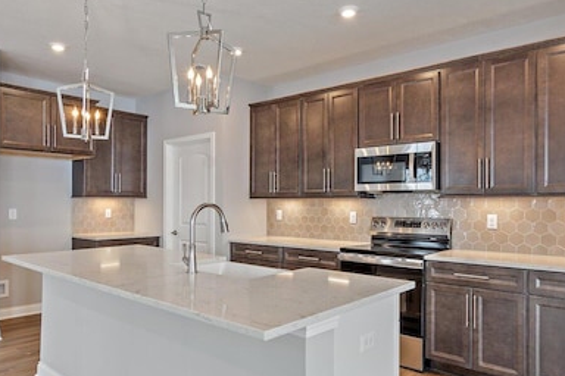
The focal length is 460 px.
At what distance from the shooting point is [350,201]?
471 cm

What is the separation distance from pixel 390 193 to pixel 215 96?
8.27 feet

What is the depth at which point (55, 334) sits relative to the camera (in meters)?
3.17

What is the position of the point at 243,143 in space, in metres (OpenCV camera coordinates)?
(-0.45, -0.50, 5.29)

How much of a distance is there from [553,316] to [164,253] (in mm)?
2596

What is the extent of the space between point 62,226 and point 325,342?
15.4 ft

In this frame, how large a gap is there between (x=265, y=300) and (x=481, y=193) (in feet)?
7.84

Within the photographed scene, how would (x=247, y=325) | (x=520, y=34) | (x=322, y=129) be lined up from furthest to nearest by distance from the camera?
1. (x=322, y=129)
2. (x=520, y=34)
3. (x=247, y=325)

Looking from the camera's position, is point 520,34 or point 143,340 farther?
point 520,34

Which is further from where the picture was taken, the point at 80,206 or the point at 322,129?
the point at 80,206

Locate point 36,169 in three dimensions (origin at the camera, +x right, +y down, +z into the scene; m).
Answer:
(-2.84, -0.20, 5.28)

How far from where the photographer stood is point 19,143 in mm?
4547

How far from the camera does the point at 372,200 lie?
4.51m

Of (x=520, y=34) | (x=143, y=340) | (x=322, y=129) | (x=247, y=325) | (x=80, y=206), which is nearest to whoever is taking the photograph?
(x=247, y=325)

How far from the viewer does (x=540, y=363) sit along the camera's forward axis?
2.95 meters

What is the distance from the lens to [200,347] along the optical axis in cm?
205

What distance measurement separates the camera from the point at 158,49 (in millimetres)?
4240

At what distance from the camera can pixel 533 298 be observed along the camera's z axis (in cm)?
298

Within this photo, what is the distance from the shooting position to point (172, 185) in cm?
569

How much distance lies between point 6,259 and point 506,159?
3.45 m

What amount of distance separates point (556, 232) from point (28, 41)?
456 cm

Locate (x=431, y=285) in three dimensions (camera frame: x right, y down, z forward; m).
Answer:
(1.12, 0.74, 3.44)

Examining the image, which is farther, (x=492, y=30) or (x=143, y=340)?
(x=492, y=30)
